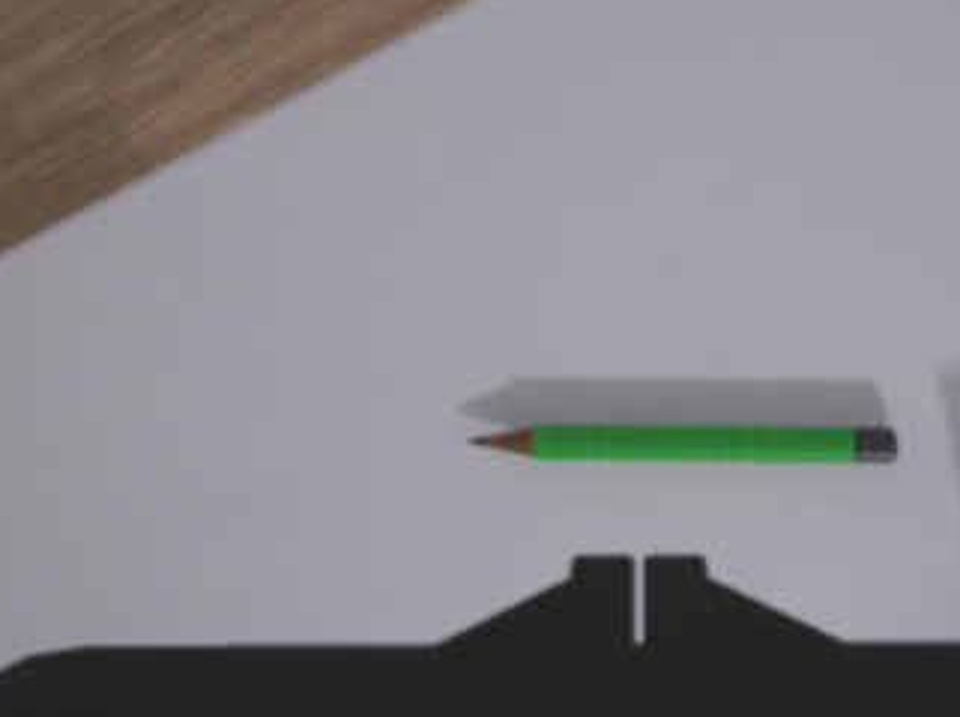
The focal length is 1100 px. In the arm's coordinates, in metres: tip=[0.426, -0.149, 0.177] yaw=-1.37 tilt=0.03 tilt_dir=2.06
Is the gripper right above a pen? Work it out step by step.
Pen: at (698, 443)
Going straight down, the gripper lands at: (651, 374)
Error right in the picture ≈ 0.012 m
Error up in the picture ≈ -0.015 m
Picture right, in the arm's axes = (cos(yaw), sin(yaw)) = (cos(-1.37), sin(-1.37)) = (0.199, -0.980)
Picture up, in the arm's axes = (-sin(yaw), cos(yaw)) = (0.980, 0.199)
Move = error right × picture right + error up × picture up = 0.012 × (0.199, -0.980) + (-0.015) × (0.980, 0.199) = (-0.012, -0.015) m
Target = tip + move = (0.426, -0.149) + (-0.012, -0.015) = (0.414, -0.164) m
Length of the move = √((-0.012)² + (-0.015)²) = 0.019 m
Lined up (within 0.02 m)? 0.019 < 0.02, so yes
